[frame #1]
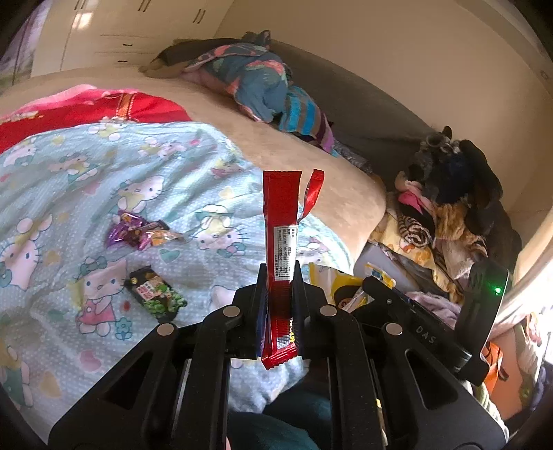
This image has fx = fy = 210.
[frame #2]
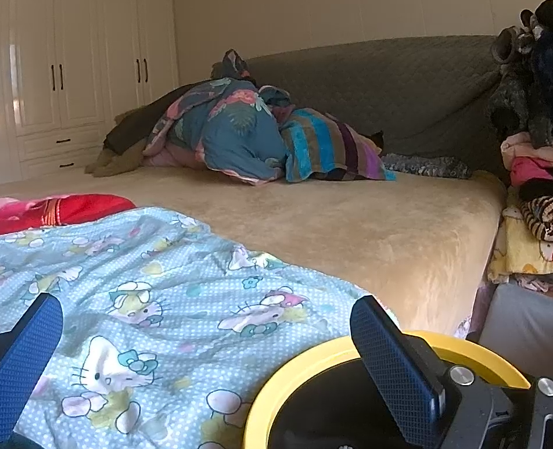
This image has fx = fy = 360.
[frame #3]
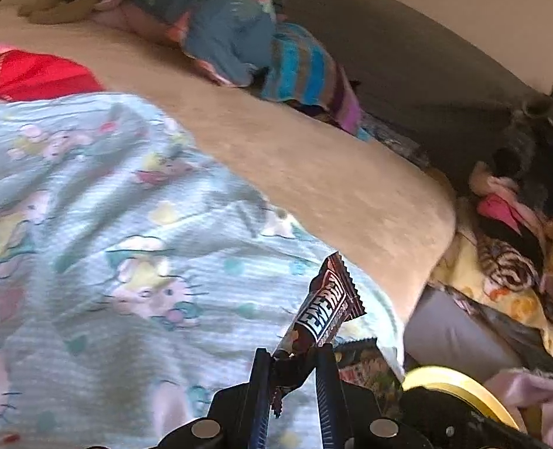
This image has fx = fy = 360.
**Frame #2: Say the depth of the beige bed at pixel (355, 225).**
81 cm.

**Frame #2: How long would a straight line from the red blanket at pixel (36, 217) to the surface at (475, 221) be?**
113 cm.

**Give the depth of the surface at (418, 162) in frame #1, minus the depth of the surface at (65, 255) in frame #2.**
30 cm.

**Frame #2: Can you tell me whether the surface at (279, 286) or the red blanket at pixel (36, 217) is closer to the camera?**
The surface at (279, 286).

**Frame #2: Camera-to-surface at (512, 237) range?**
83 cm.

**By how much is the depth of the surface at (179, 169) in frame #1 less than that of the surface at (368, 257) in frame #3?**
16 cm.

